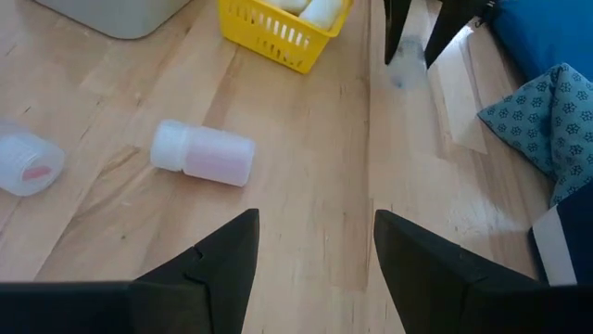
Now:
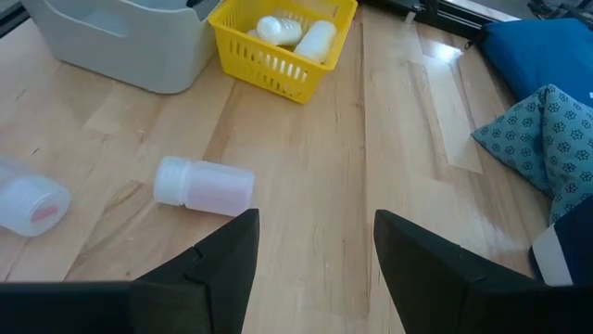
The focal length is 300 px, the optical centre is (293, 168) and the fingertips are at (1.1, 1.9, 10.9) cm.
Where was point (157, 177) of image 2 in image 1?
[154, 141]
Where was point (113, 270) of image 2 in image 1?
[108, 234]
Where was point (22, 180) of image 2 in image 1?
[12, 137]
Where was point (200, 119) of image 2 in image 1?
[199, 85]
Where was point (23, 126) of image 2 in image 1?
[13, 83]
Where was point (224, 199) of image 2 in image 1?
[224, 167]
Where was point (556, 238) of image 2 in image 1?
[558, 221]
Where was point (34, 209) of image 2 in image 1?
[25, 168]
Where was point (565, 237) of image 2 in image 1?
[567, 220]
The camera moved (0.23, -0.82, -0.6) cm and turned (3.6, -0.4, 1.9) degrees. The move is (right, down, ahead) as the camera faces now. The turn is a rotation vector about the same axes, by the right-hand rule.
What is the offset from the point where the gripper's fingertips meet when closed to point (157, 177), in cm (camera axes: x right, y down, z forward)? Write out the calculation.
Match in image 1: (154, 141)
Lens distortion: small, but the point shifts too little to triangulate reliably
Depth ≈ 18.9 cm
Right of the camera = (x - centre x) × depth / focal length = (157 - 293) × 18.9 / 300 = -8.6 cm
Down from the camera = (y - centre y) × depth / focal length = (177 - 168) × 18.9 / 300 = 0.6 cm
From the fingertips = (right, down, depth) - fingertips = (-8.6, 0.6, 18.9) - (1.1, 1.9, 10.9) = (-9.7, -1.3, 8.0) cm
Between the fingers? no
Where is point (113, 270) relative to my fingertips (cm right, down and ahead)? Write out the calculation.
Match in image 1: (108, 234)
Lens distortion: small, but the point shifts too little to triangulate reliably
Depth ≈ 17.7 cm
Right of the camera ≈ -10.8 cm
Down from the camera ≈ 6.1 cm
From the fingertips = (right, down, depth) - fingertips = (-10.8, 6.1, 17.7) - (1.1, 1.9, 10.9) = (-11.9, 4.2, 6.8) cm
Between the fingers? no
